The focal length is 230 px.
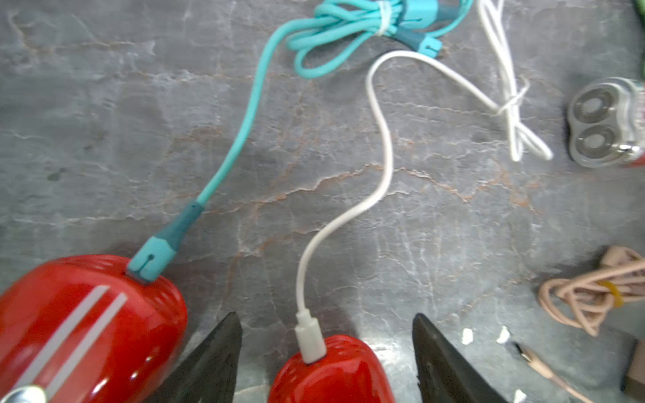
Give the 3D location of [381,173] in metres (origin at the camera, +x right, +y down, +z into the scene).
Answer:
(0.030, -0.013, 0.125)

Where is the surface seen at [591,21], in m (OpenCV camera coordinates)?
(0.210, -0.132, 0.179)

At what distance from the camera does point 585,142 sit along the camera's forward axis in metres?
0.152

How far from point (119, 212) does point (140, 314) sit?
4.2 cm

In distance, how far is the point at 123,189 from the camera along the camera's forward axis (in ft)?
0.307

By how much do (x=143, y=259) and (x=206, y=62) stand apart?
8.3 cm

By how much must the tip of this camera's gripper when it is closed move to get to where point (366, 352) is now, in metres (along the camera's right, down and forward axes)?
(0.017, 0.014, 0.006)

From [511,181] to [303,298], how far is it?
150 millimetres

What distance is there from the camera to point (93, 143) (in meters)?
0.092

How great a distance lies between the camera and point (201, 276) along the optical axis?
3.93 inches

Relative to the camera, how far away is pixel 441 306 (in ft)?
0.433

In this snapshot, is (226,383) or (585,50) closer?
(226,383)

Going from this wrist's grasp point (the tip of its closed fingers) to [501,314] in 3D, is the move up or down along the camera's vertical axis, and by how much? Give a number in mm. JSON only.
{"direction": "down", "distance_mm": 19}

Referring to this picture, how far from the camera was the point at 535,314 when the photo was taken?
0.495 feet

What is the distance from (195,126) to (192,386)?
91 millimetres

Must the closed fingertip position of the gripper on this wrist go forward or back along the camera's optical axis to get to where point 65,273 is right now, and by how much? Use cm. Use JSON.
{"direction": "back", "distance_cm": 2.3}

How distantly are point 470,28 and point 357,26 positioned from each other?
3.52 inches

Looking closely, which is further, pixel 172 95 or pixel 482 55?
pixel 482 55

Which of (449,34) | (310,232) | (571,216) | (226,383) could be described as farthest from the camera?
(571,216)

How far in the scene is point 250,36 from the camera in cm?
10.9

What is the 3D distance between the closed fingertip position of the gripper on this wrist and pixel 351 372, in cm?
2.0

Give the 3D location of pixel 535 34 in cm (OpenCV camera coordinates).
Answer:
(15.0, -11.1, 16.2)

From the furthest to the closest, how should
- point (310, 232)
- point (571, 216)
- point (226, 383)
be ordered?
1. point (571, 216)
2. point (310, 232)
3. point (226, 383)

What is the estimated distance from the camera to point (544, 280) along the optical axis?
15.4 centimetres

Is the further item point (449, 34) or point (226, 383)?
point (449, 34)

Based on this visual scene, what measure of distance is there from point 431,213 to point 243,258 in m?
0.105

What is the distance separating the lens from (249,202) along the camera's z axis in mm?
106
